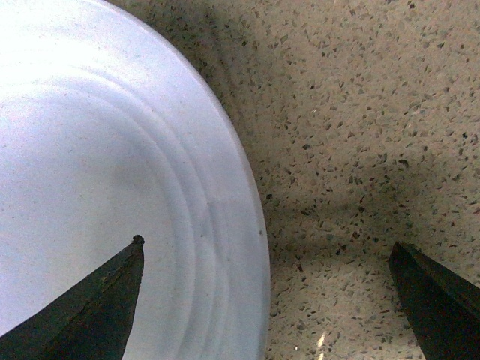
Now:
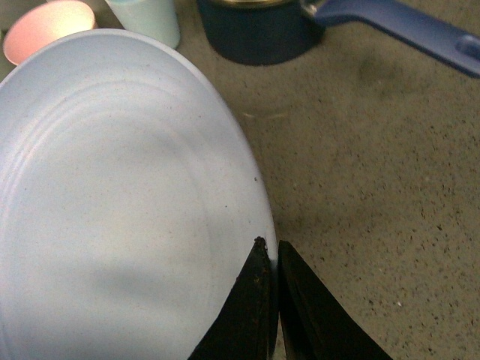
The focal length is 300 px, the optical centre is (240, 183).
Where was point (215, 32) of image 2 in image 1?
out of view
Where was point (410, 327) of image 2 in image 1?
out of view
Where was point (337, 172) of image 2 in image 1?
out of view
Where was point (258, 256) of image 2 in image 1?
on the gripper
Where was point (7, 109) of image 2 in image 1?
out of view
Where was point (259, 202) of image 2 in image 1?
moved
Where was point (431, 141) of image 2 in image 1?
out of view
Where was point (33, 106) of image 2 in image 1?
out of view
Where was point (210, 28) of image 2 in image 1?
out of view
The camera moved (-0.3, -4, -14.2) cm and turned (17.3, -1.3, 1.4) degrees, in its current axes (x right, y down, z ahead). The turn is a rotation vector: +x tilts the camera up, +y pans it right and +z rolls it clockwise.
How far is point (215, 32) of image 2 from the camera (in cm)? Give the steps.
In image 1: out of view, so can't triangulate
Depth ≈ 31.5 cm
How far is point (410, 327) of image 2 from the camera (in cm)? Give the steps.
In image 1: out of view, so can't triangulate
Depth ≈ 22.4 cm
